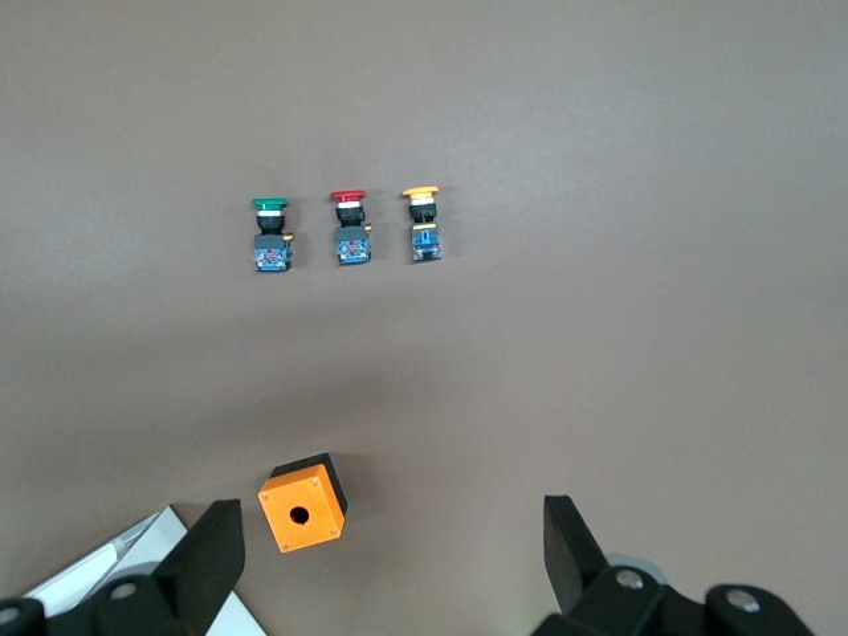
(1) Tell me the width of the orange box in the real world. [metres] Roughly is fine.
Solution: 0.09 m.
